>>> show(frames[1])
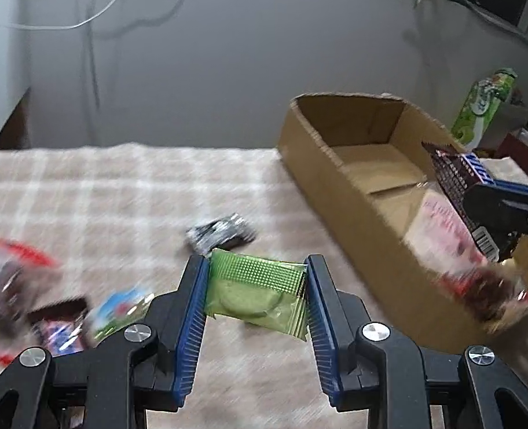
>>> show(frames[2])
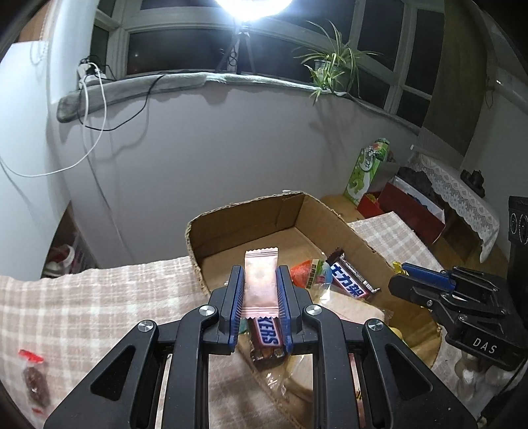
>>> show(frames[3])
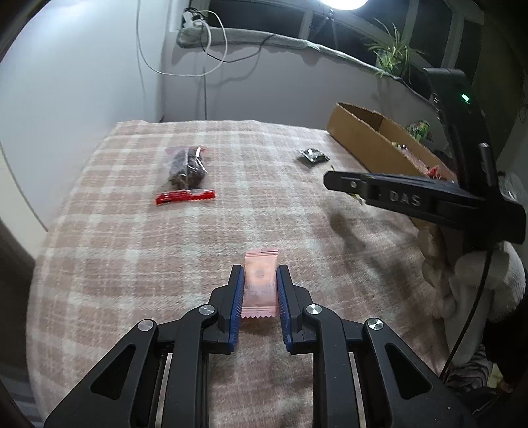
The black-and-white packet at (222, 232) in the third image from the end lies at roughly 24.8 cm from the camera.
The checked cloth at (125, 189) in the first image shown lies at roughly 26.6 cm from the camera.
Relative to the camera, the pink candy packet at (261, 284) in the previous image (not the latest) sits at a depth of 11.0 cm.
